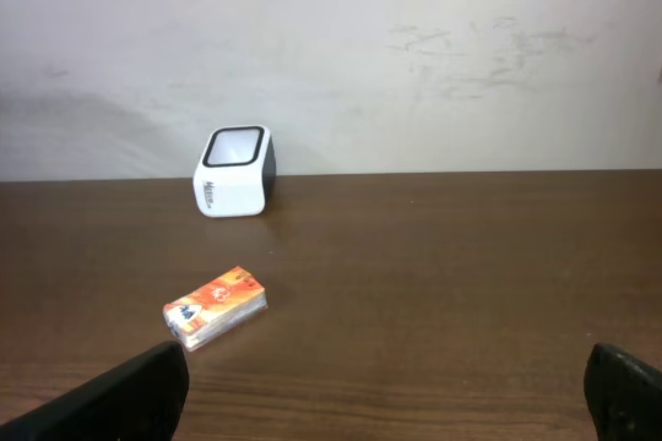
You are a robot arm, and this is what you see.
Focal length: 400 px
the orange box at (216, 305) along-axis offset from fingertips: 8 inches
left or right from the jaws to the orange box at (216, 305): Left
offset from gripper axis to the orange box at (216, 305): 6 inches left, then 5 inches down
